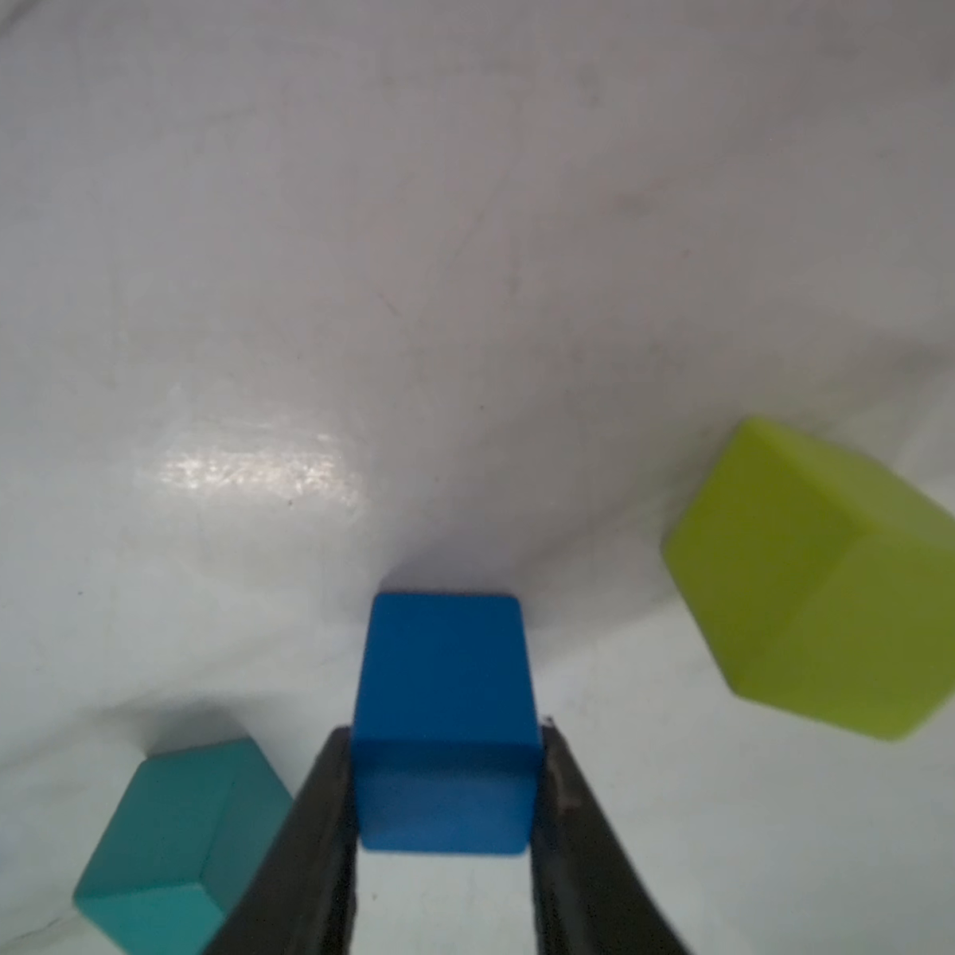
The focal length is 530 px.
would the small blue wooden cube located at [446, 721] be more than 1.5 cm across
Yes.
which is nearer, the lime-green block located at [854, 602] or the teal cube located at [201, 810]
The lime-green block.
